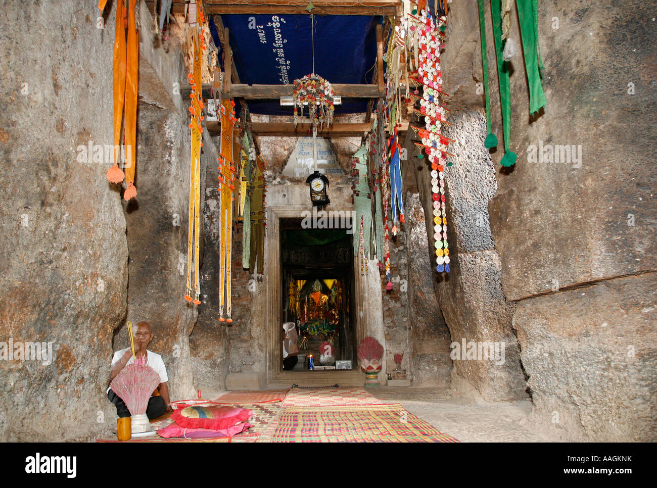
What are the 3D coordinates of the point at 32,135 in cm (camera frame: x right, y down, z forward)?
(-148, -54, 220)

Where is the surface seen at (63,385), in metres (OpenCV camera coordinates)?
(-1.47, 0.79, 2.43)

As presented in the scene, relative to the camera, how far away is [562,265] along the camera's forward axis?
101 inches

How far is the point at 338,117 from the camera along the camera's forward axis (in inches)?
331

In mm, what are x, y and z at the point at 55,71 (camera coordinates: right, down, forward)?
(-1499, -949, 2408)

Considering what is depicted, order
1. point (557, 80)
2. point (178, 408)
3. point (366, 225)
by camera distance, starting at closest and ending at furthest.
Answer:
1. point (557, 80)
2. point (178, 408)
3. point (366, 225)

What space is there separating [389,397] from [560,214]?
340 cm

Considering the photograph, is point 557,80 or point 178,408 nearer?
point 557,80

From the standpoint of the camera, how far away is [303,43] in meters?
5.65

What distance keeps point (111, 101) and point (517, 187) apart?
2.89m

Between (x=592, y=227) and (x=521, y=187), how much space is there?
645 mm

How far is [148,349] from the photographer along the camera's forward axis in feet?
14.6

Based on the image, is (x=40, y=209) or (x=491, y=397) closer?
(x=40, y=209)

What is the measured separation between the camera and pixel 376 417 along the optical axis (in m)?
3.60

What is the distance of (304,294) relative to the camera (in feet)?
60.2

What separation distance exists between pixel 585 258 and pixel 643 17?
134 cm

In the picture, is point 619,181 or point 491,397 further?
point 491,397

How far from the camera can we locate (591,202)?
7.88 feet

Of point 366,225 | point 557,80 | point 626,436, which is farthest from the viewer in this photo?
point 366,225

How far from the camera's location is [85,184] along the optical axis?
266cm

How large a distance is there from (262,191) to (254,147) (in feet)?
2.63

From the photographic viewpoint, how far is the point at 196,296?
179 inches

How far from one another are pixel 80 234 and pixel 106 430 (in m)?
1.23
